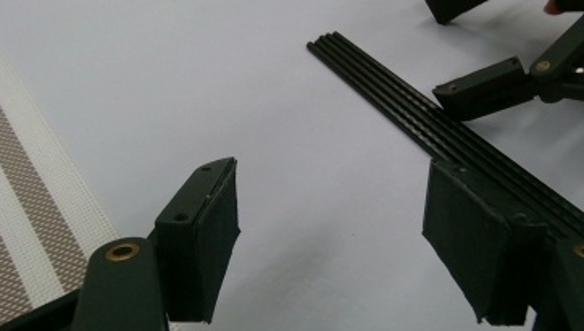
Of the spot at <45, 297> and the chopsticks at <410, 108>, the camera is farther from the chopsticks at <410, 108>.
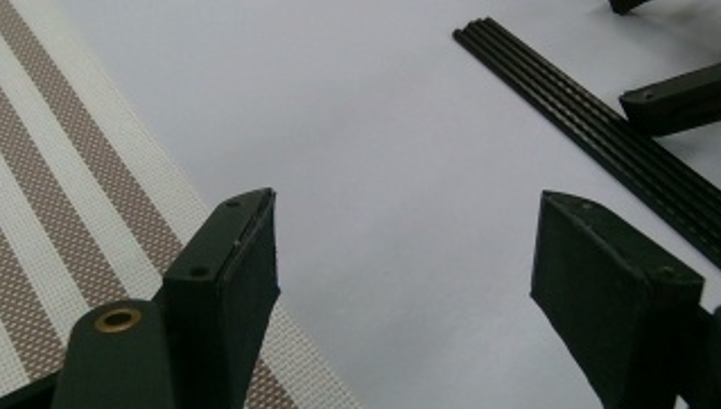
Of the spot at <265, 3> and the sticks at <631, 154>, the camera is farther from the spot at <265, 3>.
